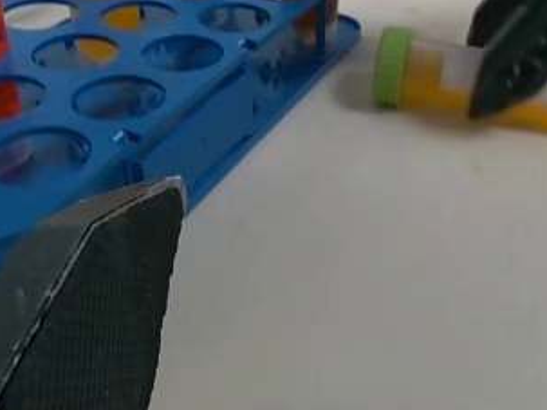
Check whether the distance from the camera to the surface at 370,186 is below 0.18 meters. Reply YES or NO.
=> NO
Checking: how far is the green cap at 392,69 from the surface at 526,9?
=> Around 0.058 meters, point to point.
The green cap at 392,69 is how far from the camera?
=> I'd say 0.282 meters.
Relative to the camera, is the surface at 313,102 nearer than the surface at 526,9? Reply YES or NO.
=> NO
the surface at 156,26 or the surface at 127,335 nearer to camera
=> The surface at 127,335, it seems.
